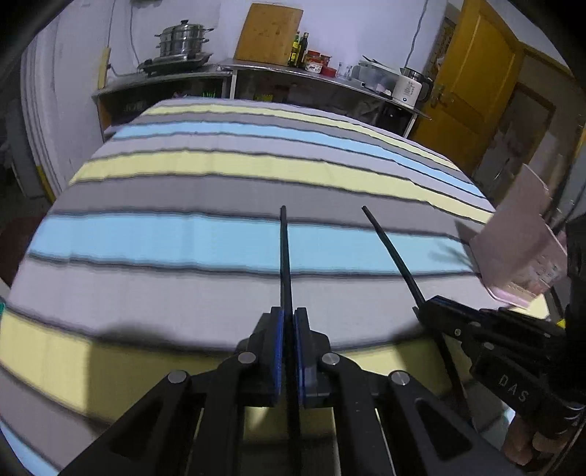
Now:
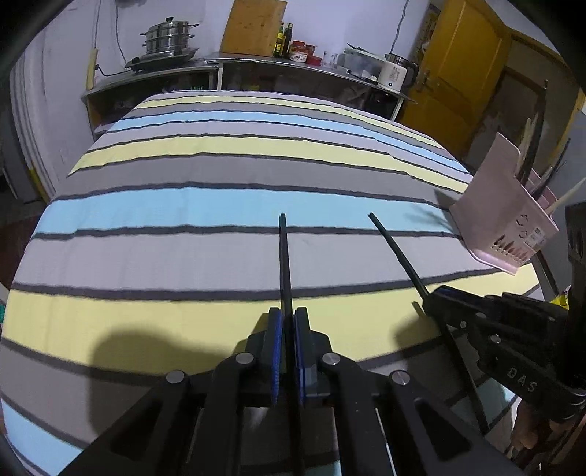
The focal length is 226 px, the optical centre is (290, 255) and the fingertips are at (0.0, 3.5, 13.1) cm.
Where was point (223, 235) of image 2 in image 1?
[233, 279]
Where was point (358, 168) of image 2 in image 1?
[380, 197]
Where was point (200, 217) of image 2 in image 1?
[206, 253]
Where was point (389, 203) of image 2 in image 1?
[413, 239]
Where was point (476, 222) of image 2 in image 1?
[495, 257]
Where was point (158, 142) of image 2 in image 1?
[164, 156]
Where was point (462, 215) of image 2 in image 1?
[481, 249]
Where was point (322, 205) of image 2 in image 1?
[345, 242]
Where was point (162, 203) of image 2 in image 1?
[164, 232]
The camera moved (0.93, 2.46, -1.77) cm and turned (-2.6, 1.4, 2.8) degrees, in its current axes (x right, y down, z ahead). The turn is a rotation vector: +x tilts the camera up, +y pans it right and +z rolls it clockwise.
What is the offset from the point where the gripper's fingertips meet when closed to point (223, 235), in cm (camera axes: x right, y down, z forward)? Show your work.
Match in image 1: (233, 279)
Lens distortion: small
With the camera's turn undone = (233, 279) rotated by (2.6, -1.4, -2.8) degrees = (228, 272)
Shift in y = 272 - 235 = 37 px
Pixels from centre = 272 - 255 = 17 px
Depth = (focal length * move down - pixels from centre * move ahead) / shift = (226 * 2.46 - 17 * (-1.77)) / 37 = (555.96 - (-30.09)) / 37 = 586.05 / 37 = 15.8 cm
Right of the camera: about -4.9 cm
Down from the camera: about -1.5 cm
From the fingertips = (right, down, depth) - fingertips = (-4.9, -1.5, 15.8) - (0.0, 3.5, 13.1) = (-4.9, -5.0, 2.7) cm
Between the fingers? no
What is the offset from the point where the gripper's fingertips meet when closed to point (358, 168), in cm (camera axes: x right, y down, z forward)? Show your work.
Match in image 1: (380, 197)
Lens distortion: small
With the camera's turn undone = (380, 197) rotated by (2.6, -1.4, -2.8) degrees = (372, 182)
Shift in x = 372 - 358 = 14 px
Pixels from centre = 372 - 290 = 82 px
Depth = (focal length * move right - pixels from centre * move ahead) / shift = (226 * 0.93 - 82 * (-1.77)) / 14 = (210.18 - (-145.14)) / 14 = 355.32 / 14 = 25.4 cm
Right of the camera: about 8.4 cm
Down from the camera: about -10.7 cm
From the fingertips = (right, down, depth) - fingertips = (8.4, -10.7, 25.4) - (0.0, 3.5, 13.1) = (8.4, -14.2, 12.3) cm
Between the fingers? no
